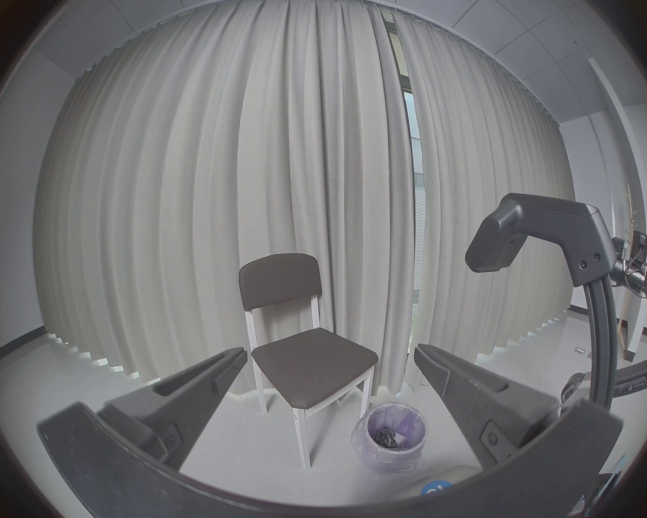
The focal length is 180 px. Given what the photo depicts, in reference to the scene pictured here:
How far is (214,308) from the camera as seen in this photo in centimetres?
77.2

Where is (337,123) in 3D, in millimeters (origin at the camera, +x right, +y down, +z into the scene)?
(65, -632, 738)

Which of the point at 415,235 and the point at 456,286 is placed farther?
the point at 456,286

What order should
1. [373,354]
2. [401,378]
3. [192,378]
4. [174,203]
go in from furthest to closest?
[401,378], [174,203], [373,354], [192,378]

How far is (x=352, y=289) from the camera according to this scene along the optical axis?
0.824 m

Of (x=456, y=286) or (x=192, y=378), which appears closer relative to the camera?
(x=192, y=378)

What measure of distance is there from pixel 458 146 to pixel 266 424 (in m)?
1.821

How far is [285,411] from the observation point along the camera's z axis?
0.777 m

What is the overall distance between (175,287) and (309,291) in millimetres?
659

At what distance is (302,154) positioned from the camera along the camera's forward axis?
0.818 meters

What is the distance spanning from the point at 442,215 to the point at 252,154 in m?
0.971

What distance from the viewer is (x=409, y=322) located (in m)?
0.819

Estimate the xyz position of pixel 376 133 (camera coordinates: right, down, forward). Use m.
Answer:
(0.251, -0.598, 0.751)

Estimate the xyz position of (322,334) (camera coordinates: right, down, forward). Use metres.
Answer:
(-0.004, 0.341, 0.794)

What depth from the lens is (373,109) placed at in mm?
744

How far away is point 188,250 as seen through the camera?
769 millimetres

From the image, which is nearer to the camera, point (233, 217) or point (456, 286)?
point (233, 217)

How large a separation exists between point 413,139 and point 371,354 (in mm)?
1083

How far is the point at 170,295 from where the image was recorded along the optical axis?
2.346 feet

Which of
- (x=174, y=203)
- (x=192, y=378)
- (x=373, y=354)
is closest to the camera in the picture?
(x=192, y=378)

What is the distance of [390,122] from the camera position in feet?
2.426

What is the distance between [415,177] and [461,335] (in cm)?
100.7

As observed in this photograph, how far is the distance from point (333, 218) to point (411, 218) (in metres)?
0.356
